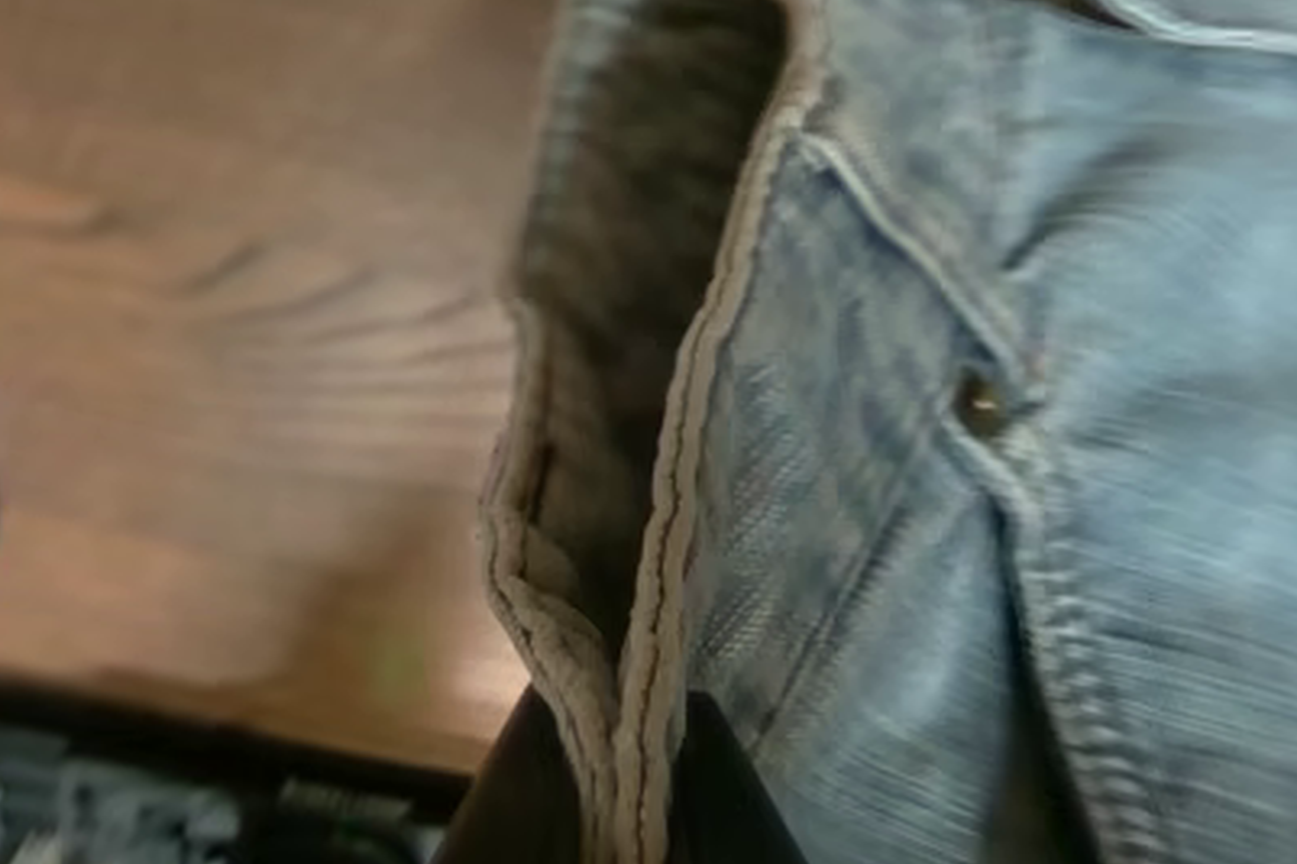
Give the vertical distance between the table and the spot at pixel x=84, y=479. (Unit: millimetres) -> 0 mm
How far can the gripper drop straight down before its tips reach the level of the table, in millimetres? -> 193 mm
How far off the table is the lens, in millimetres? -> 257 mm
